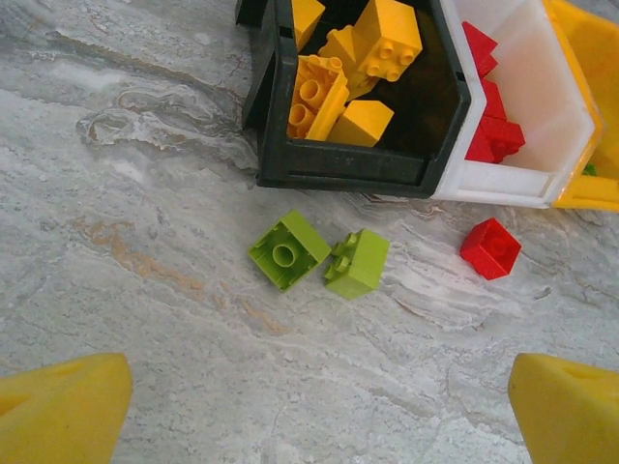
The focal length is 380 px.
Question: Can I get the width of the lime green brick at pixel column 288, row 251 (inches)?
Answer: roughly 1.4 inches

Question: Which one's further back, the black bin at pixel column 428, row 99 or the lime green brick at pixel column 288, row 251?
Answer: the black bin

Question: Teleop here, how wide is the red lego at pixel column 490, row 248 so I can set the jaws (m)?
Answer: roughly 0.038 meters

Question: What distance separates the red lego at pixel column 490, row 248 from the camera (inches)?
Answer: roughly 10.6 inches

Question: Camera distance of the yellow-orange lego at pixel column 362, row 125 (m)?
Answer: roughly 0.243 meters

